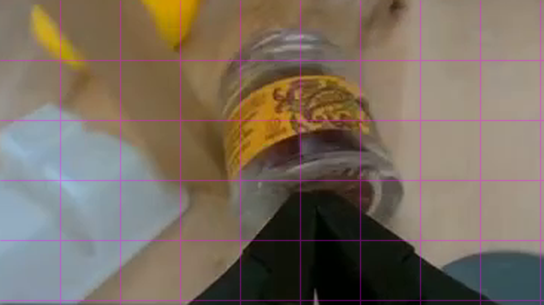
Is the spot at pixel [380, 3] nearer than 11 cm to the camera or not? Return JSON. {"result": false}
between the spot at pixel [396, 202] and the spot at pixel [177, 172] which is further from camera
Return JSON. {"result": "spot at pixel [177, 172]"}
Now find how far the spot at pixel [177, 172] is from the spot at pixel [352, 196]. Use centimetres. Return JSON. {"result_cm": 5.5}
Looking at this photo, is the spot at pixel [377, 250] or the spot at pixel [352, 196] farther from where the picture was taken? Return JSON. {"result": "spot at pixel [352, 196]"}
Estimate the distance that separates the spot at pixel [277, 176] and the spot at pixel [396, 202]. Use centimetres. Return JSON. {"result_cm": 3.0}
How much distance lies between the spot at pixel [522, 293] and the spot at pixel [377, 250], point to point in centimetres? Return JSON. {"result_cm": 5.1}
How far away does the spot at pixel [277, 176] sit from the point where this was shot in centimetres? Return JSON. {"result_cm": 10.4}
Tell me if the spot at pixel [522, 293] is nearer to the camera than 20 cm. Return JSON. {"result": true}
